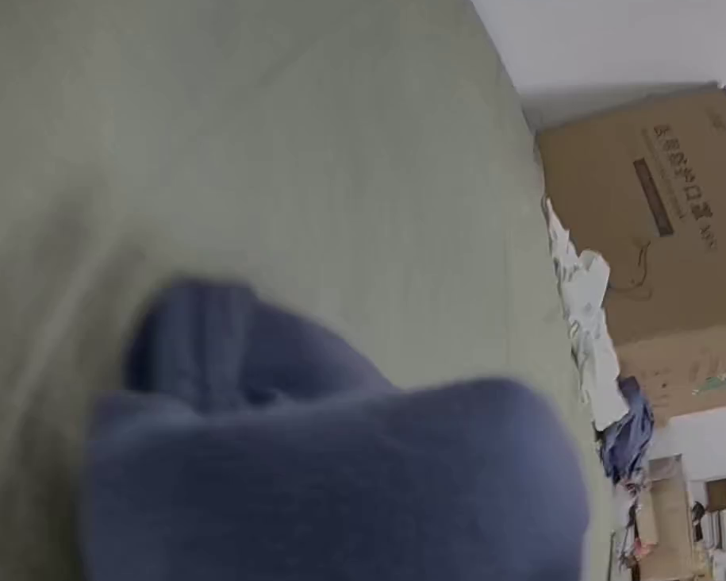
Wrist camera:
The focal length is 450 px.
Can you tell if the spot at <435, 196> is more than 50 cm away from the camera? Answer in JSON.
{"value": false}
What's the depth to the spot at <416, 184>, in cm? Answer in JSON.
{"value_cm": 21.3}
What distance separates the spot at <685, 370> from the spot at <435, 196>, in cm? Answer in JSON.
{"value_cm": 75.5}
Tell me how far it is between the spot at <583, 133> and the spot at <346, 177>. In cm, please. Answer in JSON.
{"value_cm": 97.7}
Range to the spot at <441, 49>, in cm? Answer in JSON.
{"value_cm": 35.8}
